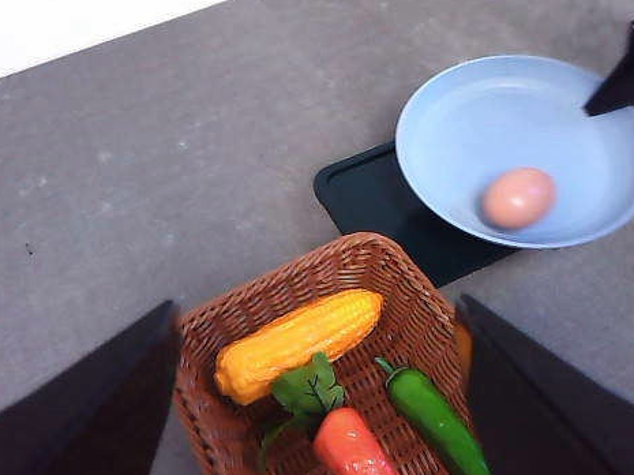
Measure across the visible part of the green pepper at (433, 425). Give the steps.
Physical size ≈ 3.0 cm
Endpoints: (421, 436), (453, 409)
Size in the image = √((453 - 421)² + (436 - 409)²) = 42 px
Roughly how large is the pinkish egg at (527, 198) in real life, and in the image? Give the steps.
Physical size ≈ 5.7 cm
Endpoints: (483, 198), (554, 198)
Size in the image = 554 - 483 = 71 px
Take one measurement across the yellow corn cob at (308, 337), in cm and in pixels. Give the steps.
Physical size ≈ 13.8 cm
Endpoints: (217, 384), (382, 300)
Size in the image = √((382 - 217)² + (384 - 300)²) = 185 px
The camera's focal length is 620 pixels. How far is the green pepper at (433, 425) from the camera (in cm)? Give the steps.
Distance from the camera = focal length × physical size / size in the image = 620 × 3.0 / 42 = 44.3 cm
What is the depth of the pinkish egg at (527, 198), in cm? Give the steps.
Distance from the camera = focal length × physical size / size in the image = 620 × 5.7 / 71 = 49.8 cm
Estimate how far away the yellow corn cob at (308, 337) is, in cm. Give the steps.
Distance from the camera = focal length × physical size / size in the image = 620 × 13.8 / 185 = 46.2 cm
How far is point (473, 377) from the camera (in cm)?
11.3
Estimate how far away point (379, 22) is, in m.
0.800
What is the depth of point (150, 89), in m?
0.740
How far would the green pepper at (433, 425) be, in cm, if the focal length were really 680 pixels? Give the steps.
Distance from the camera = focal length × physical size / size in the image = 680 × 3.0 / 42 = 48.6 cm
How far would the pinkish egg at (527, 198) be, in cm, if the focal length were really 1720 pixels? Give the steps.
Distance from the camera = focal length × physical size / size in the image = 1720 × 5.7 / 71 = 138.1 cm
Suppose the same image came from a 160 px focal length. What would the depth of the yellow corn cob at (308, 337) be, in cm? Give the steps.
Distance from the camera = focal length × physical size / size in the image = 160 × 13.8 / 185 = 11.9 cm
